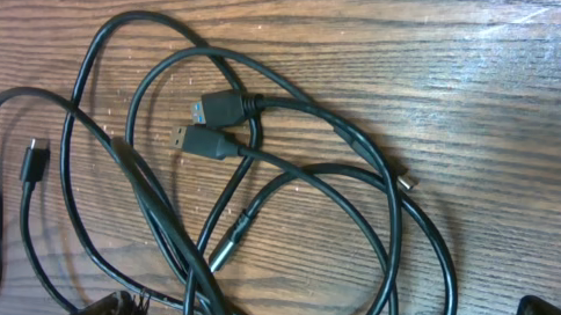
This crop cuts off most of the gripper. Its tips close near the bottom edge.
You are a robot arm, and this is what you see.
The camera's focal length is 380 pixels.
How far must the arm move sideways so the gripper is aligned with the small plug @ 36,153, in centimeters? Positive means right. -19.5
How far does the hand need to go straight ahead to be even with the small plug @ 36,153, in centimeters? 15.5
